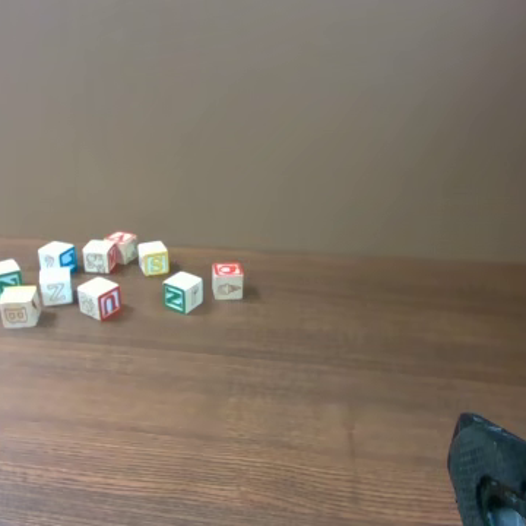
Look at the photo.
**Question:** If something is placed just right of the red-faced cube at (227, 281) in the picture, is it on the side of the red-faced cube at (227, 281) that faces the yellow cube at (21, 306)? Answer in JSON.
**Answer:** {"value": "no"}

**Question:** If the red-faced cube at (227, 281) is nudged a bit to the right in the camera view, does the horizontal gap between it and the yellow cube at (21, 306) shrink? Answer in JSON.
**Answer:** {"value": "no"}

